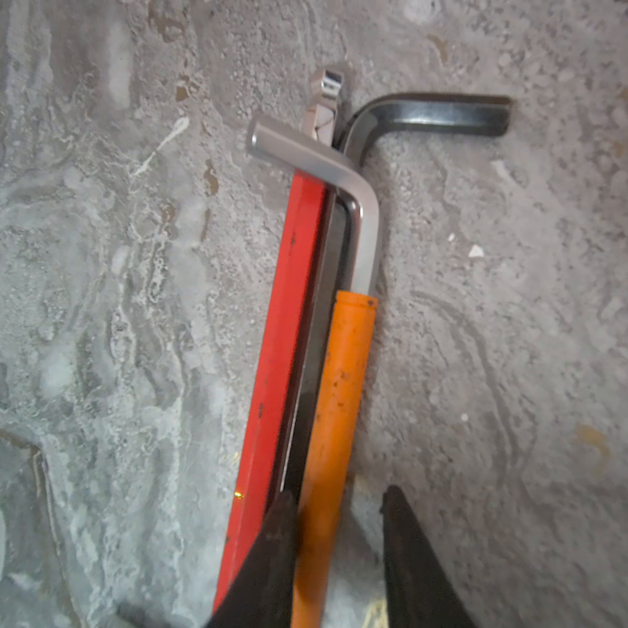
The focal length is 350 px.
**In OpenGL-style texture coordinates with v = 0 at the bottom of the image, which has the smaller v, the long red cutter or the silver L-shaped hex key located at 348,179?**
the long red cutter

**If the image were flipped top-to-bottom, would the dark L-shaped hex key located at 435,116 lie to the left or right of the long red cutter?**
right

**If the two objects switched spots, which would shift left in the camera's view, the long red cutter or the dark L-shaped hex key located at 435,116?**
the dark L-shaped hex key

